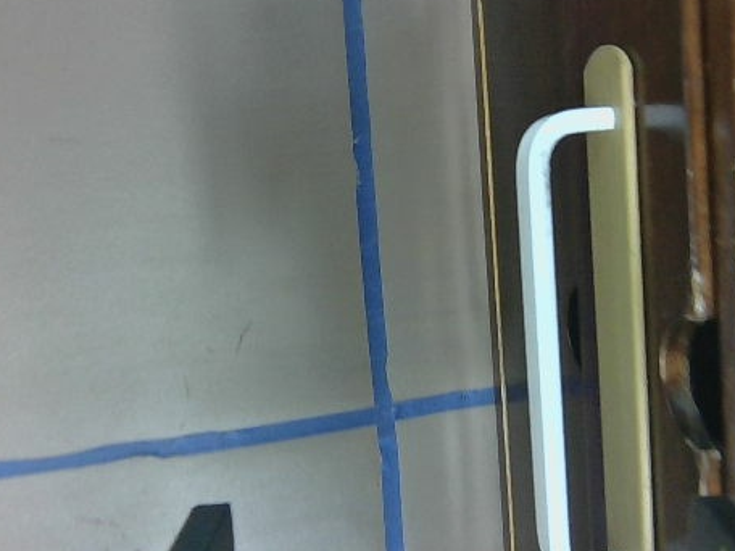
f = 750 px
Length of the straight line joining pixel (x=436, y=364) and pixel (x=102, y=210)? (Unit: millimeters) 193 mm.
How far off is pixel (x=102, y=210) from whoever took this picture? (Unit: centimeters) 37.7 cm.
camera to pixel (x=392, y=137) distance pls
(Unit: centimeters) 39.7 cm.
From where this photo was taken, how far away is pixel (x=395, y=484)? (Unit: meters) 0.432 m.
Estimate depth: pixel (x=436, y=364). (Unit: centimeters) 42.4 cm.
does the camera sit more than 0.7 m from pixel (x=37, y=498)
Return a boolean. False
